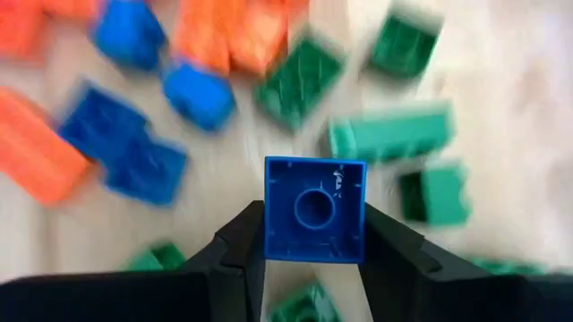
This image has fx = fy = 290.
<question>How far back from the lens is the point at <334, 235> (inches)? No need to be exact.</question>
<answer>approximately 3 in</answer>
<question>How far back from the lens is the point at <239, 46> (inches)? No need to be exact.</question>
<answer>approximately 6 in</answer>
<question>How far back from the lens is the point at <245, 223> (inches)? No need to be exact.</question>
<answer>approximately 3 in</answer>
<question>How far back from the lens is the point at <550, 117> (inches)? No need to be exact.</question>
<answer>approximately 7 in</answer>
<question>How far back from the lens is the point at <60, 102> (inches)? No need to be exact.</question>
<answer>approximately 7 in</answer>
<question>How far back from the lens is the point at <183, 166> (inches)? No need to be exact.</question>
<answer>approximately 6 in</answer>
